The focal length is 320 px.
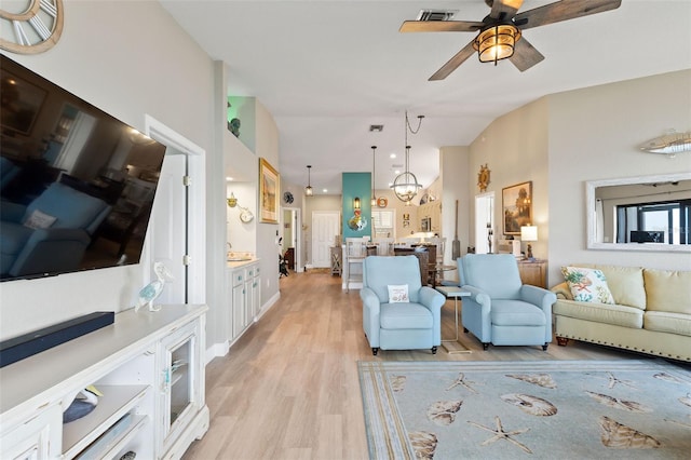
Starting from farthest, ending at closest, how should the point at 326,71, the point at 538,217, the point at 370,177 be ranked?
the point at 370,177
the point at 538,217
the point at 326,71

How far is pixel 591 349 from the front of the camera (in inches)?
136

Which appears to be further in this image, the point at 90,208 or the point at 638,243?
the point at 638,243

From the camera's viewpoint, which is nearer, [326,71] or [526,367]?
[526,367]

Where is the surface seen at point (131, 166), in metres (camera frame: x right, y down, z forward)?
(-1.15, -0.34, 1.71)

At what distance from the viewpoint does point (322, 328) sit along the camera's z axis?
166 inches

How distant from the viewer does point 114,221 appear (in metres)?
1.68

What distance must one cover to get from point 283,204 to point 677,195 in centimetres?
907

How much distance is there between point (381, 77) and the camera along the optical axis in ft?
12.3

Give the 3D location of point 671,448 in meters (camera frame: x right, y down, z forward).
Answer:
(1.94, 1.30, 1.90)

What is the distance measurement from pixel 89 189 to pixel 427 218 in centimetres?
951

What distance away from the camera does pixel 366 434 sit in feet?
6.63

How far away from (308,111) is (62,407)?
15.2 feet

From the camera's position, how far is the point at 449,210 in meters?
7.14

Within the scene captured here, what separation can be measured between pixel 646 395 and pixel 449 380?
1.48 m

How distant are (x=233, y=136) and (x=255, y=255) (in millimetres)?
1628

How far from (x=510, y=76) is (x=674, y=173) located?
2.18 meters

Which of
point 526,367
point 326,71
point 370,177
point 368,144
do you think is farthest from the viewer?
point 370,177

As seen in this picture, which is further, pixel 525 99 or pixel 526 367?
pixel 525 99

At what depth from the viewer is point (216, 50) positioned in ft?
10.3

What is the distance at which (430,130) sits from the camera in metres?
6.12

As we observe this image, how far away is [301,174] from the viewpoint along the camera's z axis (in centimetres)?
948

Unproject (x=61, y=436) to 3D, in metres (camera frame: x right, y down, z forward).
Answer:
(-0.93, 0.67, 1.03)
